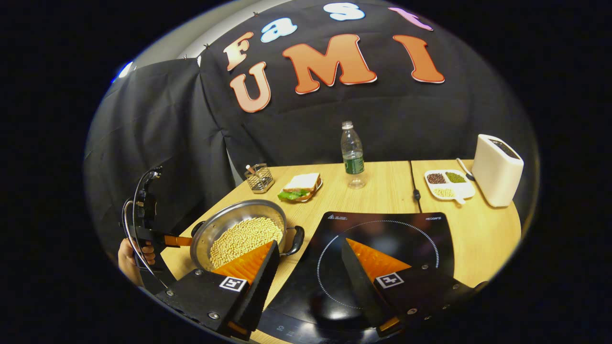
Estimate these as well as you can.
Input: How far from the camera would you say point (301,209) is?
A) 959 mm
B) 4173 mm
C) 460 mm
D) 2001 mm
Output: C
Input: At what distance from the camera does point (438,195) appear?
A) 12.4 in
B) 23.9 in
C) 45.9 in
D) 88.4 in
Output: A
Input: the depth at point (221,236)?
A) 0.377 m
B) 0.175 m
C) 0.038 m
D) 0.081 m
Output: A
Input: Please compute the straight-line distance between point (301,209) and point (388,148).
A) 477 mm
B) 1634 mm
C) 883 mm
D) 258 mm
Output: A
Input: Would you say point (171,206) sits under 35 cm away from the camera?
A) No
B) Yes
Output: A
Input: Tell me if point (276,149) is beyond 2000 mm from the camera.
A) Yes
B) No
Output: B
